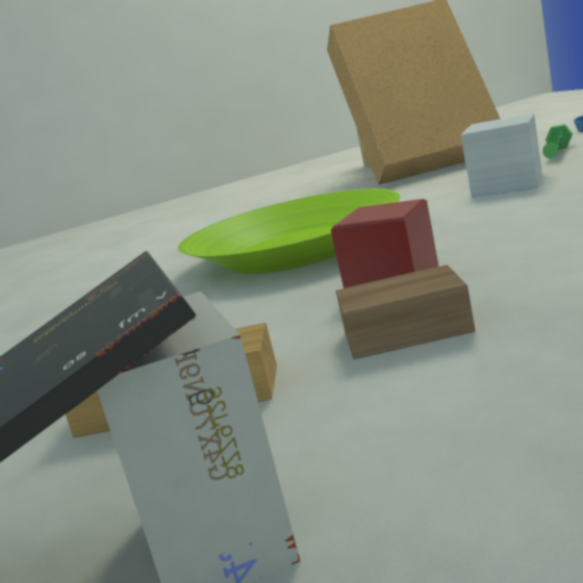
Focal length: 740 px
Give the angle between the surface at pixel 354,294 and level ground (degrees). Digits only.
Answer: 0
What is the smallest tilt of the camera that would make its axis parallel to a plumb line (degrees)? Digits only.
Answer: 74
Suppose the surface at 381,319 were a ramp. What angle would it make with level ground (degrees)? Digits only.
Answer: 90
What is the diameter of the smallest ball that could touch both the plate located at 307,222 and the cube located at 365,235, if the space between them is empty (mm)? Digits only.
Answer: 28
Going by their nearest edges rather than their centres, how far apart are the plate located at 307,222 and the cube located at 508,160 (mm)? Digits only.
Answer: 58
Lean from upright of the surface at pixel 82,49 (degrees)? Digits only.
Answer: 0
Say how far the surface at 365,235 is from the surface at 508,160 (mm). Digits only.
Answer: 196
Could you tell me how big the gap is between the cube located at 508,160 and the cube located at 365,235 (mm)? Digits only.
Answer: 155
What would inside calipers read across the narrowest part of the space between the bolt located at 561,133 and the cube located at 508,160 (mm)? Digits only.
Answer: 38
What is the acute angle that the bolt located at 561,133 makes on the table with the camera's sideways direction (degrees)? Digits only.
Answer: 65
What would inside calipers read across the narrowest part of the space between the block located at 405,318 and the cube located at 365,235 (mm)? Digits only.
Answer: 27
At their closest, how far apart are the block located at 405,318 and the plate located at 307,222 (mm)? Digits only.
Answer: 99
